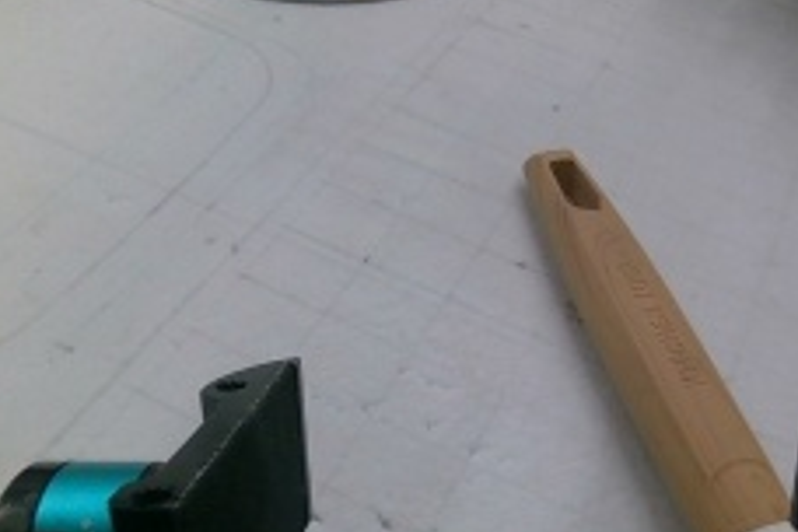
The wooden handle lies at roughly 148 millimeters from the camera.
From the image, the width of the wooden handle is estimated at 21 millimeters.
